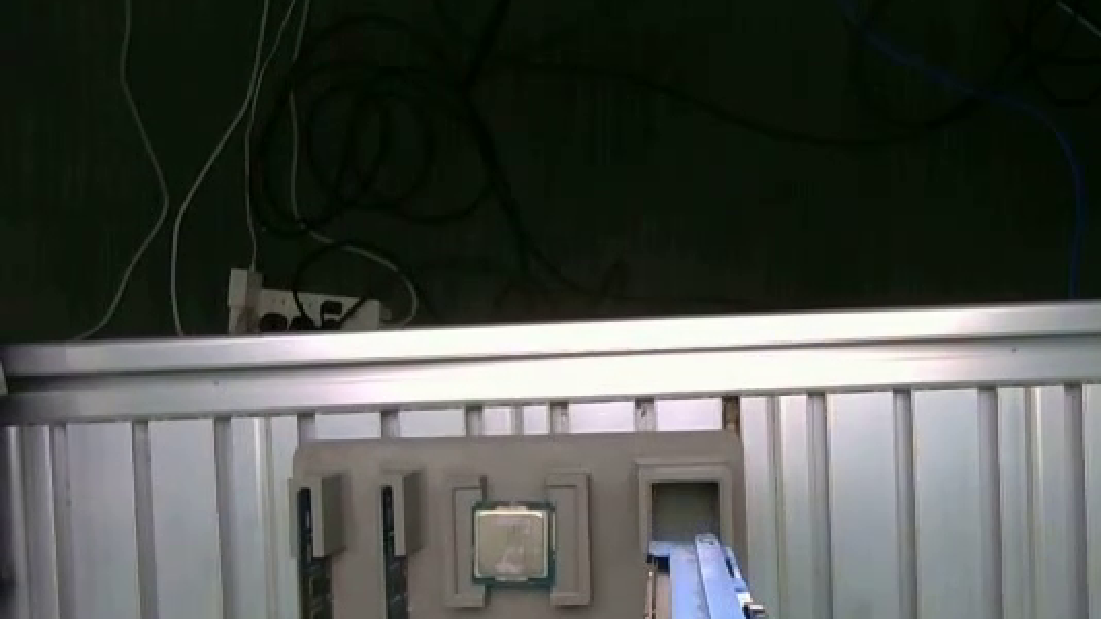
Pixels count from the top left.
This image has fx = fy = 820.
Q1. Compared to 6 centimeters, is the processor chip wider?
A1. no

Q2. At what distance from the camera does the processor chip appear (cm)?
A2. 36.2 centimeters

